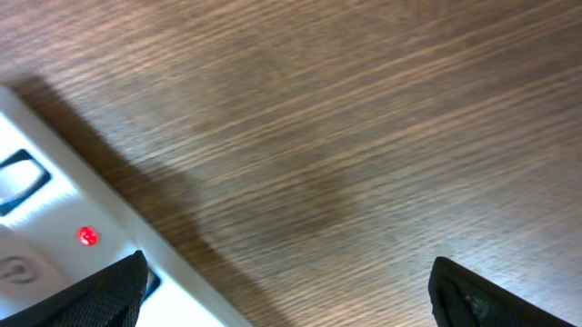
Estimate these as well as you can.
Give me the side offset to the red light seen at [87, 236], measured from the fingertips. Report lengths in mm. left: 71 millimeters
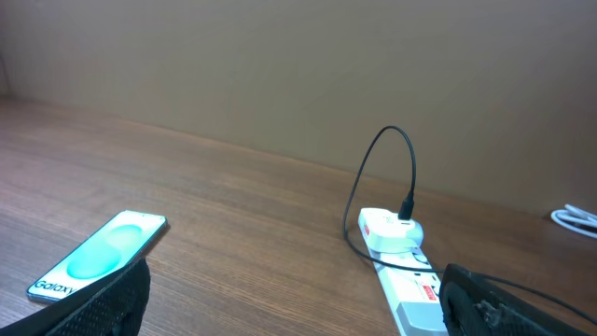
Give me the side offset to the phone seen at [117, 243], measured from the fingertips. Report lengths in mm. left: 210 millimeters
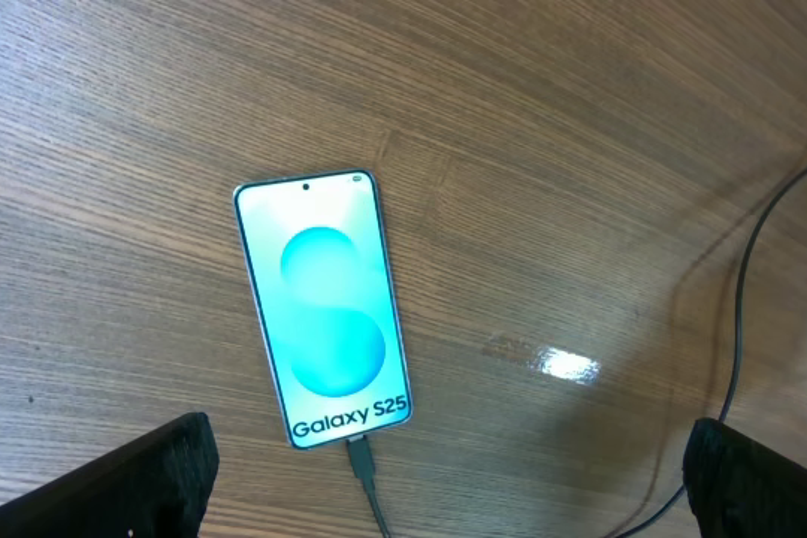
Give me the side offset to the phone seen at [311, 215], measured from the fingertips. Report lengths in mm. left: 75 millimeters
